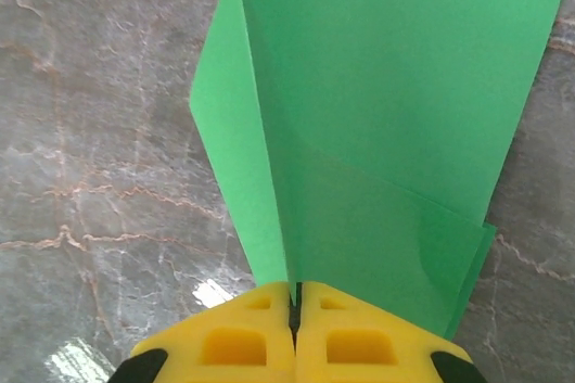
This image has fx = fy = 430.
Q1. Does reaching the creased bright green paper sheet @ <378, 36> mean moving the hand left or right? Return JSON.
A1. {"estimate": "right"}

